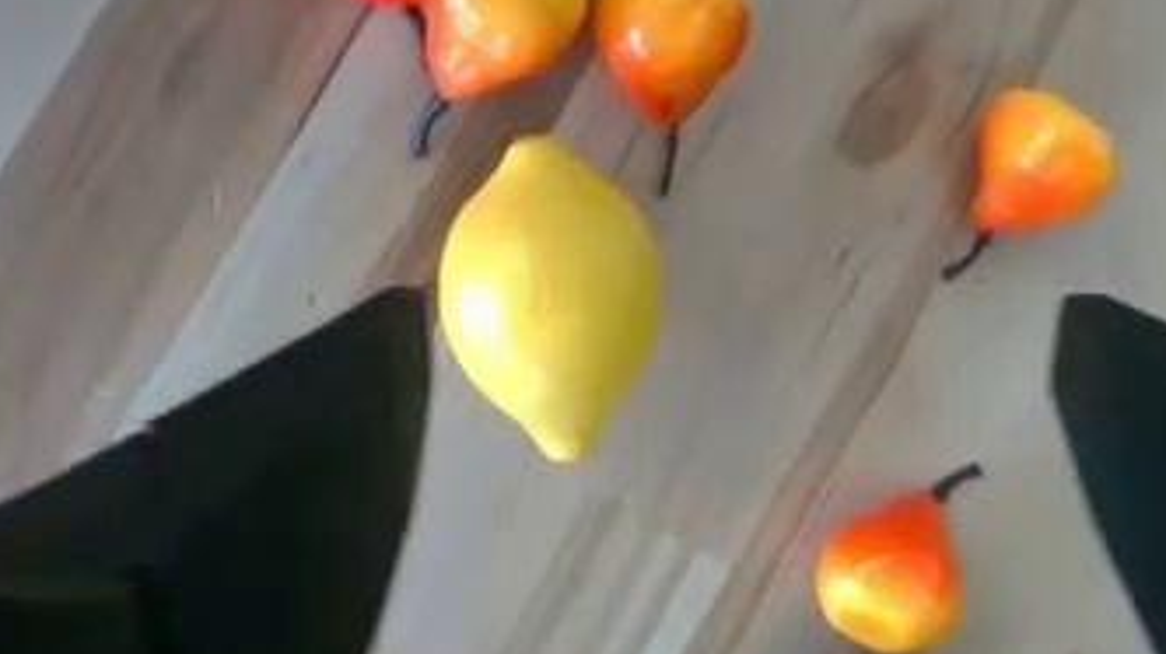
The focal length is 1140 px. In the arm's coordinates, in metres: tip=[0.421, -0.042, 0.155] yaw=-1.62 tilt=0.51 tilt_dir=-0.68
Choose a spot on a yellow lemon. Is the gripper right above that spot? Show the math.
Yellow lemon: pixel (547, 281)
Spot straight below the gripper: (522, 297)
Offset right in the image ≈ 0.004 m
Offset up in the image ≈ 0.003 m
Image right, in the arm's axes = (cos(yaw), sin(yaw)) = (cos(-1.62), sin(-1.62)) = (-0.049, -0.999)
Image up, in the arm's axes = (-sin(yaw), cos(yaw)) = (0.999, -0.049)
Move = offset right × image right + offset up × image up = 0.004 × (-0.049, -0.999) + 0.003 × (0.999, -0.049) = (0.003, -0.004) m
Goal = tip + move = (0.421, -0.042) + (0.003, -0.004) = (0.424, -0.046) m
Distance to move = √(0.003² + (-0.004)²) = 0.005 m
Lined up (within 0.02 m)? 0.005 < 0.02, so yes
